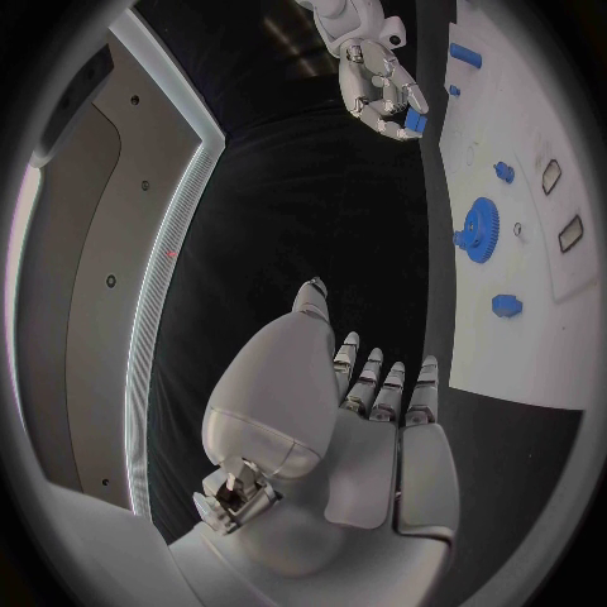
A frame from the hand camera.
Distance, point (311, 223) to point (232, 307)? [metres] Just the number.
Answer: 0.501
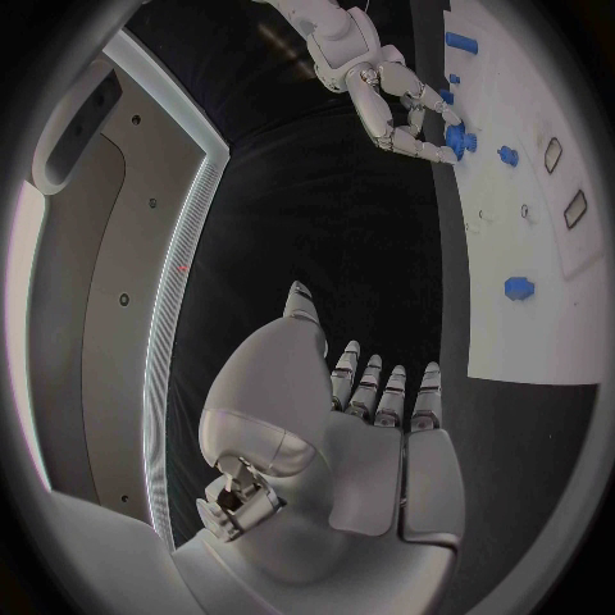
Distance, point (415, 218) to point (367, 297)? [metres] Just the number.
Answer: 0.333
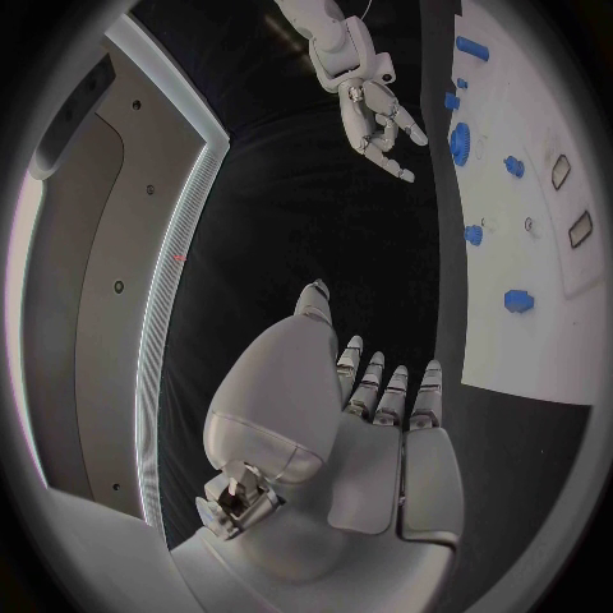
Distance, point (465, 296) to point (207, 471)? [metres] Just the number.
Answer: 1.196
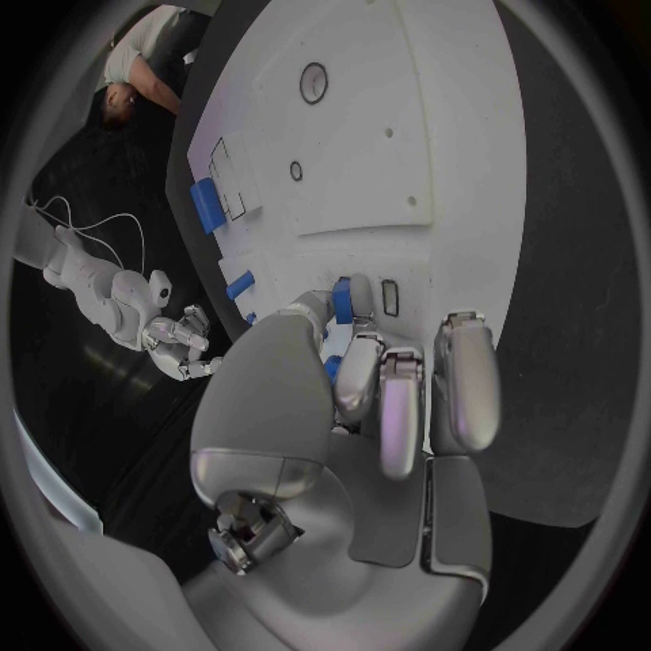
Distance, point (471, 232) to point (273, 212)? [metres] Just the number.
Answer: 0.161
